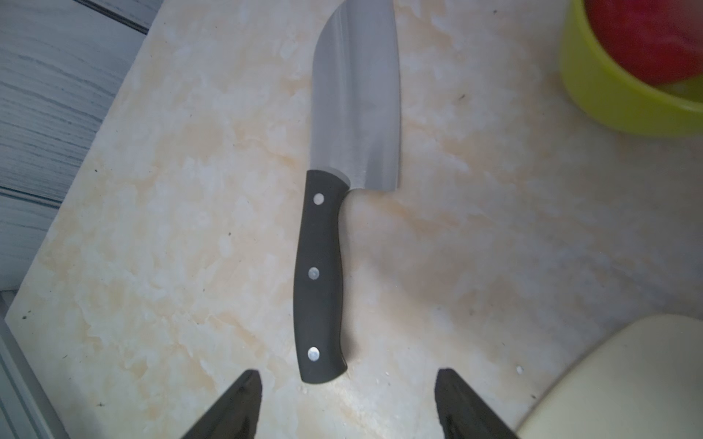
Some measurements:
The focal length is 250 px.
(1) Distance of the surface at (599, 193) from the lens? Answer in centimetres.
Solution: 13.3 centimeters
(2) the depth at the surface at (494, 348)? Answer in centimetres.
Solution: 14.1 centimeters
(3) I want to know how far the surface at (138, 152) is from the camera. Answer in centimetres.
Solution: 24.9 centimeters
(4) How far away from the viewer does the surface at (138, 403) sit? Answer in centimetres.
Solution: 21.9 centimeters
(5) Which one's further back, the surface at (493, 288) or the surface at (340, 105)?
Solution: the surface at (340, 105)
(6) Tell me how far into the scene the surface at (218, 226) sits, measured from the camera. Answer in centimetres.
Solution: 21.0 centimeters
